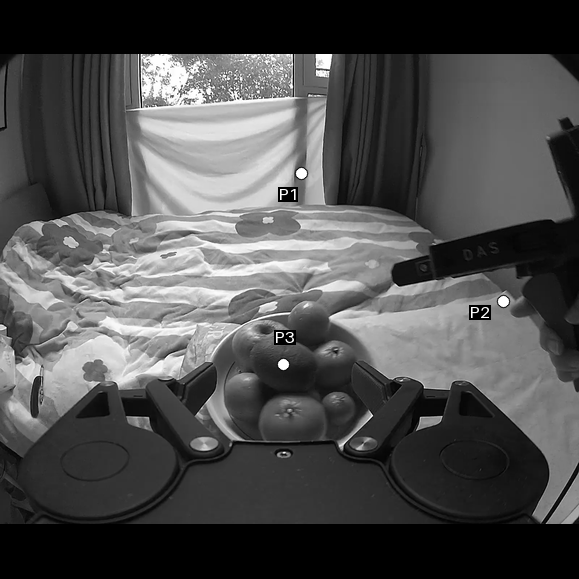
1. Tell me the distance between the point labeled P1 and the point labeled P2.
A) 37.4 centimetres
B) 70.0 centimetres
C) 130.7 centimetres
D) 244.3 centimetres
C) 130.7 centimetres
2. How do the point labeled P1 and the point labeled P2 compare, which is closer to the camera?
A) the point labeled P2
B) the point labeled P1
A) the point labeled P2
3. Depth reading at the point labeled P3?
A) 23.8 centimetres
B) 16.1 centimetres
A) 23.8 centimetres
